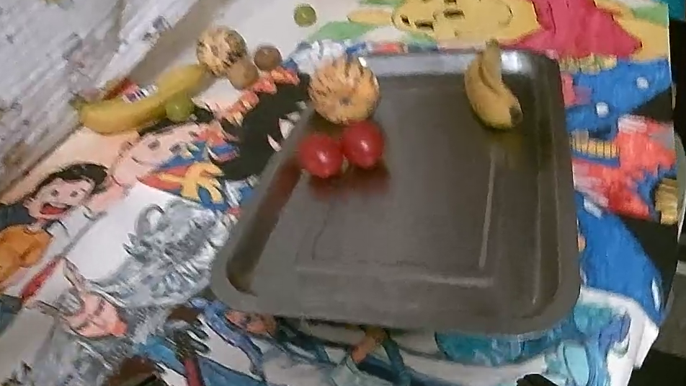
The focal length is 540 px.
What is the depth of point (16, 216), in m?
0.410
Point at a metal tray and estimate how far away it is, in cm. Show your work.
Position in the image: (460, 235)
Edges: (254, 193), (573, 193)
Span in pixels = 573 - 254 = 319 px
Real span: about 20.6 cm
Depth = focal length * real span / span in pixels = 540 * 20.6 / 319 = 34.9 cm
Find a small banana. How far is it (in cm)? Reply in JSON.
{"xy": [496, 104], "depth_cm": 36.5}
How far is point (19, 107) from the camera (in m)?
0.396
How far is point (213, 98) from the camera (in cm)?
50.4
